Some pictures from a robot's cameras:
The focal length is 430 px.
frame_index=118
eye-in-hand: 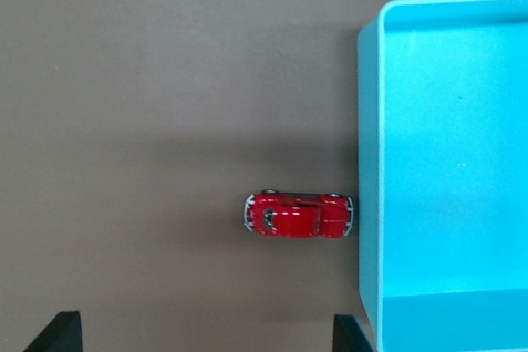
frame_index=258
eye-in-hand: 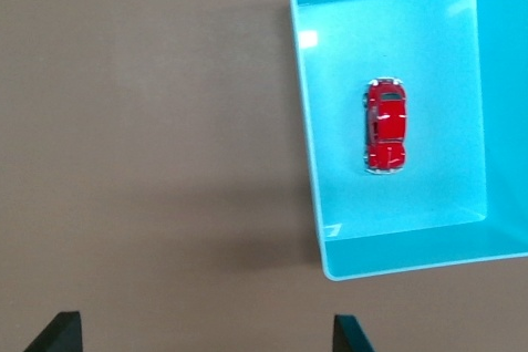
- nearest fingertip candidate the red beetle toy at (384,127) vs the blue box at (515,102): red beetle toy
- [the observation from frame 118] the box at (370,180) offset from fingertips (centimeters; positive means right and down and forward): [13.6, -2.2, 24.3]
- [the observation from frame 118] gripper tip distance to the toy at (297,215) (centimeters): 27.4
